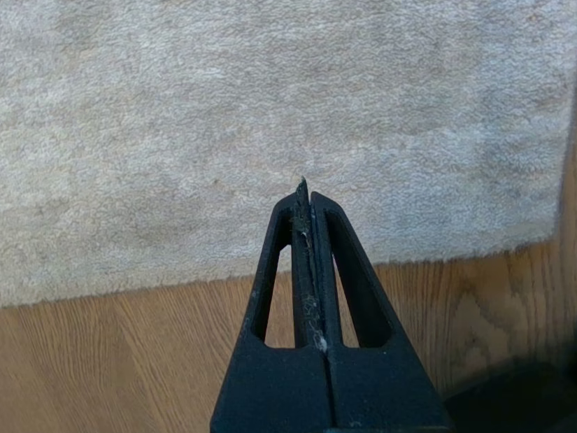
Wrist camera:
Let me know the depth of the point at (373, 224).
Options: 47 centimeters | 23 centimeters | 11 centimeters | 5 centimeters
Answer: 47 centimeters
Need to know the nearer one: the point at (232, 43) or the point at (510, 256).
Options: the point at (232, 43) | the point at (510, 256)
Answer: the point at (232, 43)
Given the point at (268, 41) and the point at (182, 264), return the one closer to the camera.
Options: the point at (182, 264) | the point at (268, 41)
Answer: the point at (268, 41)
please estimate depth for the point at (419, 24)
Options: 40 centimeters | 130 centimeters | 73 centimeters
Answer: 40 centimeters
